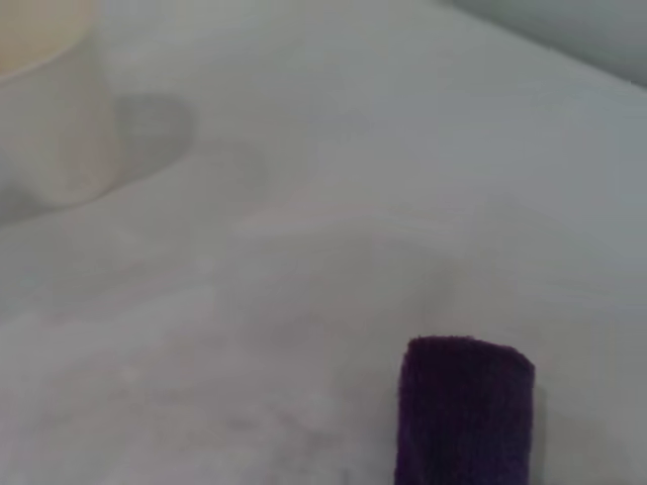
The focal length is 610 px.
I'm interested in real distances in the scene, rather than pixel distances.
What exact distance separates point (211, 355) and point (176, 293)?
39mm

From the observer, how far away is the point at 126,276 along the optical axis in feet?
0.987

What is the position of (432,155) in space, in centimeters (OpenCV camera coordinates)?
(5.6, -4.9, 33.9)

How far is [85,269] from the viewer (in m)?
0.304

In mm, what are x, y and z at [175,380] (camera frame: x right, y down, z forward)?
(-68, 60, 268)

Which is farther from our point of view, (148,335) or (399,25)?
(399,25)

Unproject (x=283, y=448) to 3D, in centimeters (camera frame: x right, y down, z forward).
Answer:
(-1.9, 8.2, 24.6)

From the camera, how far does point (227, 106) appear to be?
0.366m

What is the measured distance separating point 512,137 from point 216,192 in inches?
6.54

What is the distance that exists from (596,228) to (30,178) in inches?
10.96

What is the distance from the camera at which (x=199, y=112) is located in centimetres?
36.4

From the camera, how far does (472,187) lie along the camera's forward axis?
1.062 feet

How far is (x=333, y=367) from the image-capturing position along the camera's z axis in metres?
0.267

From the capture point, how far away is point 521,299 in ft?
0.925

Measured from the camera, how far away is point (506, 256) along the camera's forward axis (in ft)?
0.974

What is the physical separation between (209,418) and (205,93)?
20.4 centimetres

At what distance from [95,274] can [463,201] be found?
0.189m

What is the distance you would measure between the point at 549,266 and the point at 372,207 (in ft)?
0.299

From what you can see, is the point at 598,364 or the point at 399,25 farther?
the point at 399,25

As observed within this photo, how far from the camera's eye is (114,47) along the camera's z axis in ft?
1.312
